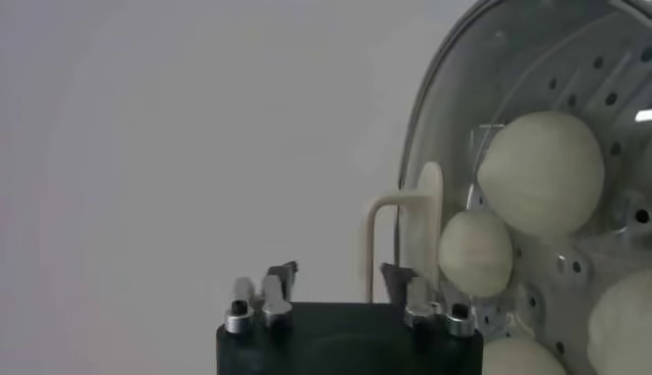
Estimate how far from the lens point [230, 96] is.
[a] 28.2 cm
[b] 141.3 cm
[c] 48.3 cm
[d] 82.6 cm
[c]
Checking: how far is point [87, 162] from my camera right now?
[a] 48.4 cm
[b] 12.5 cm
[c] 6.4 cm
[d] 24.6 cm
[a]
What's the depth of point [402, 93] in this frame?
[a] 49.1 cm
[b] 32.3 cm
[a]
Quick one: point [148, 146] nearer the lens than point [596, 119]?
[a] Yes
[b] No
[b]
